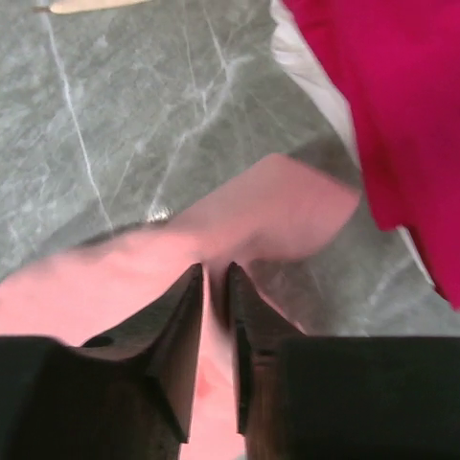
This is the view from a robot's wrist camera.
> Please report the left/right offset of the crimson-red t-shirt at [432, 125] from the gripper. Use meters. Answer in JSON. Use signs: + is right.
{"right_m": 0.109}
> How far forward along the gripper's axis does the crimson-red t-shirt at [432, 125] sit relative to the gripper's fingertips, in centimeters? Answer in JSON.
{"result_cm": 8.3}
